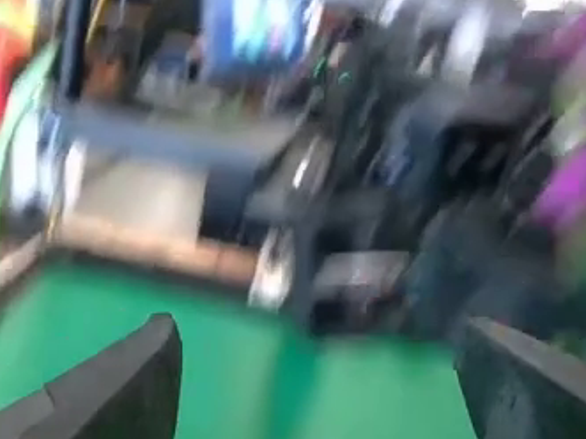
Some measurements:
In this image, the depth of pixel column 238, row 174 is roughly 1.037 metres.
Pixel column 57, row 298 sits 0.693 metres from the camera.
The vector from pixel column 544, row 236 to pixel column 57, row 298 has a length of 0.605 metres.
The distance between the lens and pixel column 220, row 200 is 1.062 metres.
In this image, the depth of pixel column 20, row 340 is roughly 0.594 metres.
